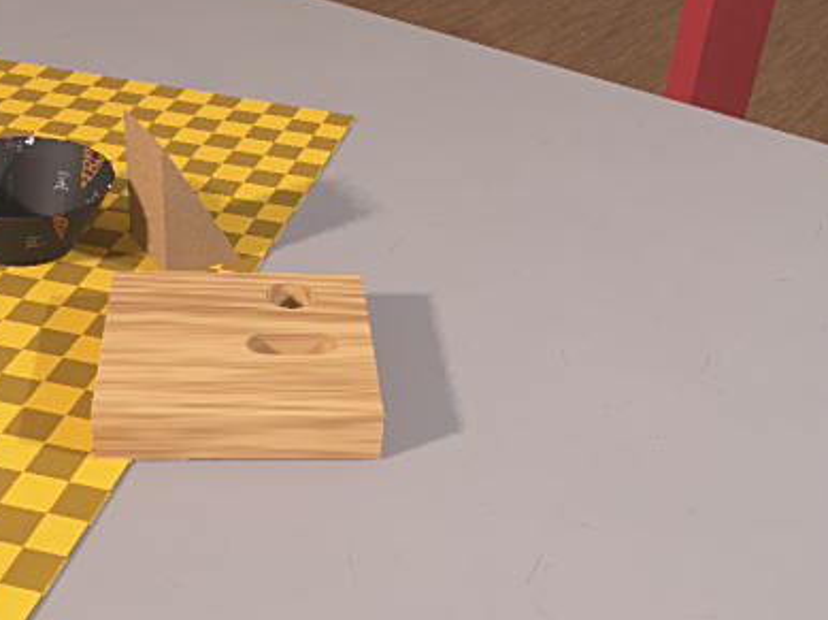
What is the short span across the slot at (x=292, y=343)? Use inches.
about 0.7 in

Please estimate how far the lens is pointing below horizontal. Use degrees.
about 31°

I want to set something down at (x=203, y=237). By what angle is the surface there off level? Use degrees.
about 90°

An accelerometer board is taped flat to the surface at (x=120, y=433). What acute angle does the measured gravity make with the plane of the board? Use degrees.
about 0°

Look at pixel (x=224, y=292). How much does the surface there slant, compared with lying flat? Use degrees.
about 0°

